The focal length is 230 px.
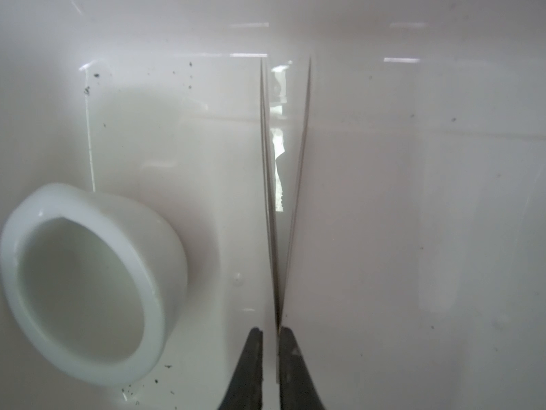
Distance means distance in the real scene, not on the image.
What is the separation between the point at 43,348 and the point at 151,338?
0.051 meters

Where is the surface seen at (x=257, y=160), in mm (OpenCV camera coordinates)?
(-7, -17, 95)

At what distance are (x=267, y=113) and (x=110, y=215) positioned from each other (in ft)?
0.213

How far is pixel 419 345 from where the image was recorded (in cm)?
10.4

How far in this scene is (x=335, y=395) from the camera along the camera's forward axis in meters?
0.116

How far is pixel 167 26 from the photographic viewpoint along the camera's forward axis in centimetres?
8.7

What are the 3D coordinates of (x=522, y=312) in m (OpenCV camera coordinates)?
(0.099, 0.040, 0.094)

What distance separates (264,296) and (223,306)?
22 mm

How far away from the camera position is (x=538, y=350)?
3.80 inches

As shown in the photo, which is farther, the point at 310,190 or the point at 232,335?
the point at 232,335

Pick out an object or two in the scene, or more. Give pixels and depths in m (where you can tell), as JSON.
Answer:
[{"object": "thin metal tweezers", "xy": [270, 198], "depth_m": 0.098}, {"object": "small white bowl", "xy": [90, 284]}]

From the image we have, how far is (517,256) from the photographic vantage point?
0.294ft

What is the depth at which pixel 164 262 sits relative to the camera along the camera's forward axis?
8.2 centimetres

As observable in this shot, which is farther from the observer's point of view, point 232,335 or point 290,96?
point 232,335

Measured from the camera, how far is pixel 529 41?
0.074 m

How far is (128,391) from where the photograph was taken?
0.136 m

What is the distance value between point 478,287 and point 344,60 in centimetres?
9.8
